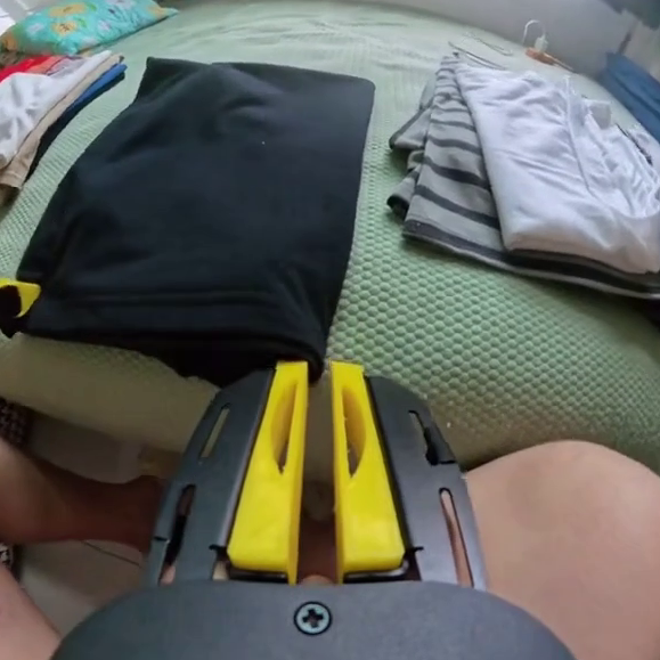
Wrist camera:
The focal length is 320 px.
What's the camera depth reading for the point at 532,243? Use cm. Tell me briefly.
Maybe 20.0 cm.
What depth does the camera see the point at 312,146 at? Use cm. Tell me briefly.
Somewhere near 24.2 cm.
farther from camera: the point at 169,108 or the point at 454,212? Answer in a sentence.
I think the point at 169,108.
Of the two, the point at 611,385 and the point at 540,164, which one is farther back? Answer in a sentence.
The point at 540,164 lies farther out.
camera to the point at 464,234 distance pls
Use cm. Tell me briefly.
Roughly 21.6 cm from the viewpoint.
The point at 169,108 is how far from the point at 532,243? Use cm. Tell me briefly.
Roughly 34.4 cm.
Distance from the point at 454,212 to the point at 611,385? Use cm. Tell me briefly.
approx 17.2 cm
